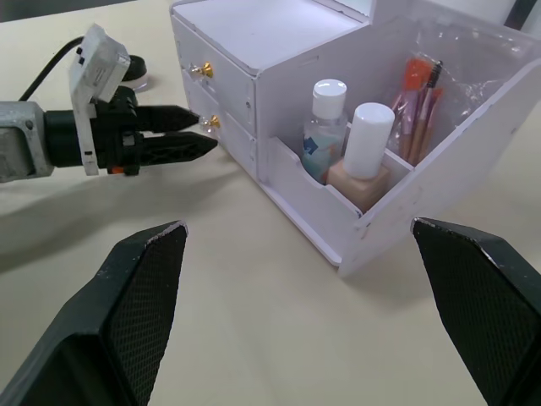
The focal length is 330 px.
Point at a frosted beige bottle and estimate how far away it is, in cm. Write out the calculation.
Position in the image: (359, 177)
Edges: (349, 200), (389, 108)
Apparent size = sqrt((389 - 349)**2 + (200 - 108)**2) = 100 px
Physical size ~ 6.8 cm
Distance = focal length * physical size / apparent size = 330 * 6.8 / 100 = 22.4 cm
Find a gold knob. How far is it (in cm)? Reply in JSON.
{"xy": [205, 71], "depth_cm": 29.4}
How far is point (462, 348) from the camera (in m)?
0.077
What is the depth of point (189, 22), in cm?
29.5
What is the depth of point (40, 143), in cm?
25.6
